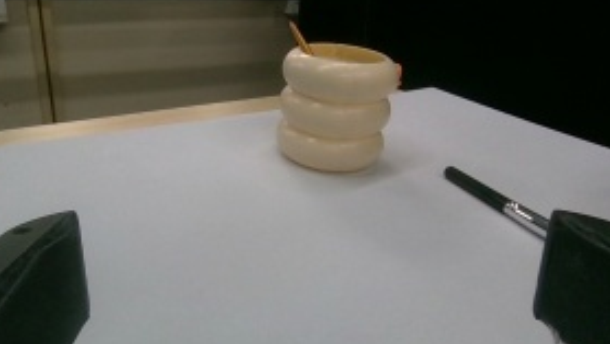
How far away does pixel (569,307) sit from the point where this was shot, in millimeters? Around 80 mm
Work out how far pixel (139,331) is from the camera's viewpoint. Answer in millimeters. Around 237 mm
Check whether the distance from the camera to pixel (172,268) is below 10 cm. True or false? False
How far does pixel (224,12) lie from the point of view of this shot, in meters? Around 1.761 m
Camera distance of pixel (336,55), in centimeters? Around 47.5 cm
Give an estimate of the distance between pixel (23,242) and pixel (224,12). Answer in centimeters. Around 181.0 cm
